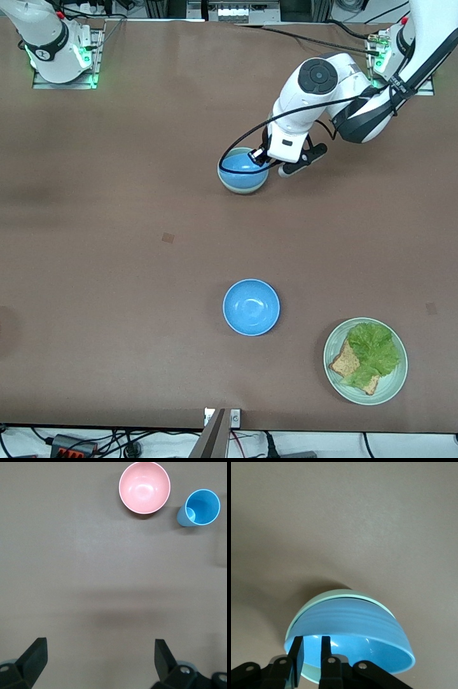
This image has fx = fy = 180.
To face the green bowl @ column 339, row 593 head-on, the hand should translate 2.7cm right and 4.1cm up.
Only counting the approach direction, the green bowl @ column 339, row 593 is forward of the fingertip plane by 4.3cm.
